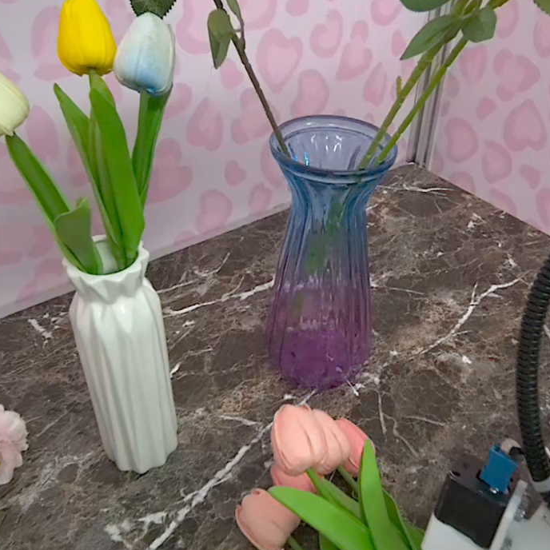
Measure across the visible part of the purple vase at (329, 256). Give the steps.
Physical size ≈ 23.4 cm
Opposite edges: (326, 387), (333, 115)
Apparent size = √((333 - 326)² + (387 - 115)²) = 272 px
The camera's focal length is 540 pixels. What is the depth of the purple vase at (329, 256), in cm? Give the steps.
Distance from the camera = focal length · physical size / apparent size = 540 · 23.4 / 272 = 46.5 cm
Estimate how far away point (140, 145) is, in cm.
34.1
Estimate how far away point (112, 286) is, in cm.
34.1
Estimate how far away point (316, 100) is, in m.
0.778
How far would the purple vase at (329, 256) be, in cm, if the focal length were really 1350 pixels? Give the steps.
Distance from the camera = focal length · physical size / apparent size = 1350 · 23.4 / 272 = 116.1 cm
